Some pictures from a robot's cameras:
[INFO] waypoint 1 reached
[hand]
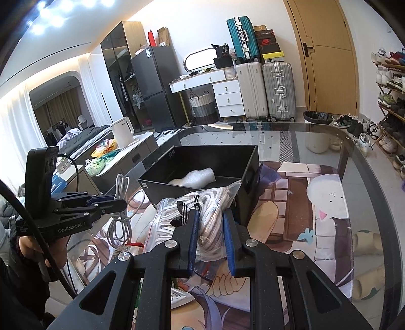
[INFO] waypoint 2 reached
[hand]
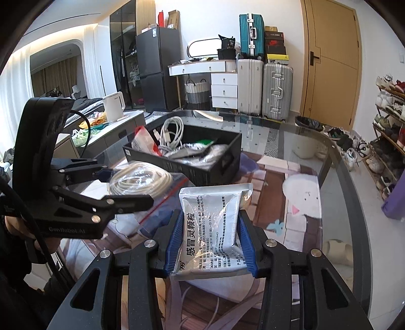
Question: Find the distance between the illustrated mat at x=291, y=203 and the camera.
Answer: 8.8 inches

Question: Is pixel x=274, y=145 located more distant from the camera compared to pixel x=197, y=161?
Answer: yes

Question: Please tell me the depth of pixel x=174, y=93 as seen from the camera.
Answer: 84.1 inches

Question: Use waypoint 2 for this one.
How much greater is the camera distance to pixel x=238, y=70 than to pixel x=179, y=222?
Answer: 54.9 inches

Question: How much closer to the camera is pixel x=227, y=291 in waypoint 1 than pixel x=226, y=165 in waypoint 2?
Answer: 3.1 inches

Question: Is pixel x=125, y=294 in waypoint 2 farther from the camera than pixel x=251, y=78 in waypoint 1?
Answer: no

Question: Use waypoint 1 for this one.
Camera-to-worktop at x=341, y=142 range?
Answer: 13.1 inches

